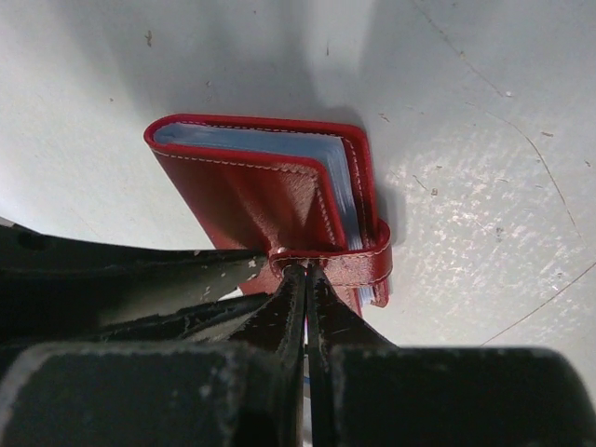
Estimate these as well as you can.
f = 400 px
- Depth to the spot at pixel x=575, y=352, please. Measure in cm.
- 16.6 centimeters, roughly.
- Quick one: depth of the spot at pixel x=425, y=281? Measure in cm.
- I'd say 16.9 centimeters.
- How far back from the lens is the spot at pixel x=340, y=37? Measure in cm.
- Approximately 10.0 centimeters.
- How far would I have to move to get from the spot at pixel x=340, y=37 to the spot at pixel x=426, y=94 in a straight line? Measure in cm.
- approx 2.6 centimeters
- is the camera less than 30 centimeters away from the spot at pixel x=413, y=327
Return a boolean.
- true
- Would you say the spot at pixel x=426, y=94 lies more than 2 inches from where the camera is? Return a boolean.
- true
